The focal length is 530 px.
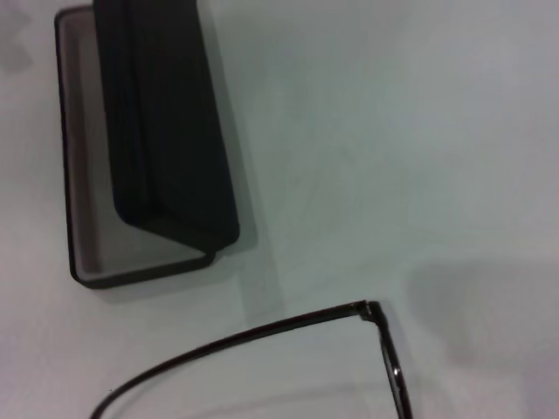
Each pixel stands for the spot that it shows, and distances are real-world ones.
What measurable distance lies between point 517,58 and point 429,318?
0.163m

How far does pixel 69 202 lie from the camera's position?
28.1 cm

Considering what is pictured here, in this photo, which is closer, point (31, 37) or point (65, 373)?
point (65, 373)

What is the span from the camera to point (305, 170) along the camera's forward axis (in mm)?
287

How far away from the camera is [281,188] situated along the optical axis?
0.931 feet

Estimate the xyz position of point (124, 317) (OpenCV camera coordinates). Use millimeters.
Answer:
(-79, 52, 261)

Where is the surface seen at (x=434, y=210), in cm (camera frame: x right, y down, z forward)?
(7.8, 0.0, 27.8)

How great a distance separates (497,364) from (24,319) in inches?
8.96

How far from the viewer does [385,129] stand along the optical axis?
0.296m

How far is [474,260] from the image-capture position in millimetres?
268

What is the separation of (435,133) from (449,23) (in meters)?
0.076

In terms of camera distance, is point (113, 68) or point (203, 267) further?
point (203, 267)

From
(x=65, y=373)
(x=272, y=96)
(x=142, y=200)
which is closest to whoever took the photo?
(x=142, y=200)

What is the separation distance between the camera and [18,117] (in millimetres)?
303

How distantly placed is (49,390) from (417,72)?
0.256 metres

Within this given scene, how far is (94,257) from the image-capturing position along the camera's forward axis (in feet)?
0.883

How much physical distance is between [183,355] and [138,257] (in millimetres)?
54

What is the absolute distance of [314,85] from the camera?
1.007 feet

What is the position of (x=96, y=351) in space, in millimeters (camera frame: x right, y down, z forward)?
(-90, 67, 255)

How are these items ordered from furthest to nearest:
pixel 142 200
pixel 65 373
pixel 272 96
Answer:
pixel 272 96, pixel 65 373, pixel 142 200

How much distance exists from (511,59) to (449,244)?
0.122m

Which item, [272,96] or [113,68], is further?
[272,96]

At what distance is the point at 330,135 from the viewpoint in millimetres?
295
